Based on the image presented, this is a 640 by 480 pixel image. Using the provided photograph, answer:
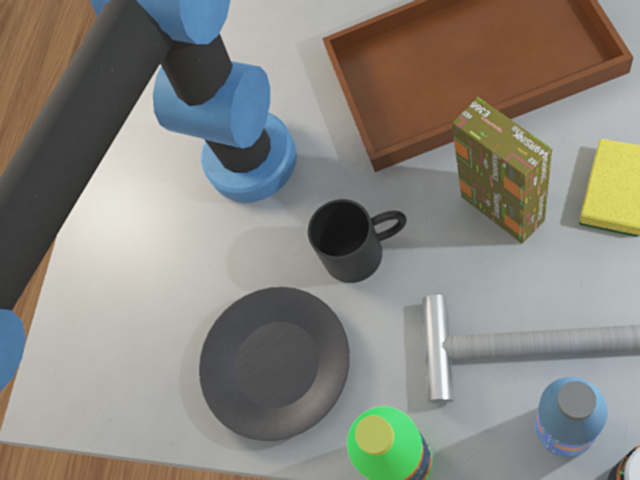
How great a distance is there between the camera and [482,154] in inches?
28.22

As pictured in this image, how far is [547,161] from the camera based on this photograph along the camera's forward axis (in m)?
0.697

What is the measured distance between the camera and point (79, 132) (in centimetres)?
65.2

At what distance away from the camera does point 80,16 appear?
213.3cm

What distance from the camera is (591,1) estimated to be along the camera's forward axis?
889 mm

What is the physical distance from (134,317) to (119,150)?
24.1 cm

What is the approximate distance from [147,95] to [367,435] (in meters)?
0.615

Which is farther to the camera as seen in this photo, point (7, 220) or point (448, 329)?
point (448, 329)

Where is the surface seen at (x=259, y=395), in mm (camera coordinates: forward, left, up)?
(820, 66, -170)

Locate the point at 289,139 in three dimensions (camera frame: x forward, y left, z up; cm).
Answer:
(90.8, 3.7, 12.2)

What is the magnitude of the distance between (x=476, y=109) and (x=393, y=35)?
0.294 m

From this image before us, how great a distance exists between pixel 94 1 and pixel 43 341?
43.7cm

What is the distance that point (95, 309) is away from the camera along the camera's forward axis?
91.4 centimetres

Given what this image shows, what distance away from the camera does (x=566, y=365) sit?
2.504ft

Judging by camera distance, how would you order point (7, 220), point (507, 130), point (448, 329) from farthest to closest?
point (448, 329) → point (507, 130) → point (7, 220)

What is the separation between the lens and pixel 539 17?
92.9 cm

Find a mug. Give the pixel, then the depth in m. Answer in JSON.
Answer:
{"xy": [348, 234], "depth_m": 0.872}

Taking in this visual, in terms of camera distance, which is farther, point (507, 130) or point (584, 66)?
point (584, 66)

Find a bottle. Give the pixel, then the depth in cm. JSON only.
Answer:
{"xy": [570, 416], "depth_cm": 60.7}
